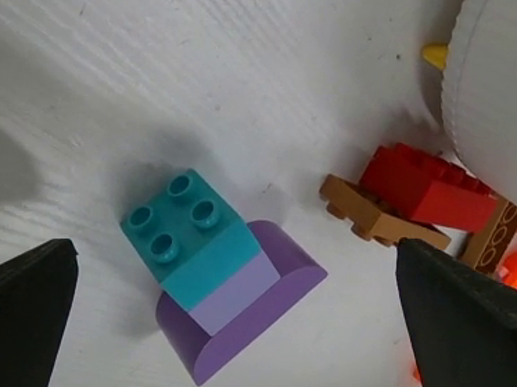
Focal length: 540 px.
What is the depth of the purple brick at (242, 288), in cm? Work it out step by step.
Real size ≈ 3.1 cm
Edges: (199, 324), (272, 264)
Size in pixels = sqrt((272 - 199)^2 + (324 - 264)^2) = 94 px
Distance from the camera = focal length * real size / size in pixels = 540 * 3.1 / 94 = 17.8 cm
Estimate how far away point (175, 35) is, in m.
0.155
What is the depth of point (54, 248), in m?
0.138
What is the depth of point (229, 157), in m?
0.191
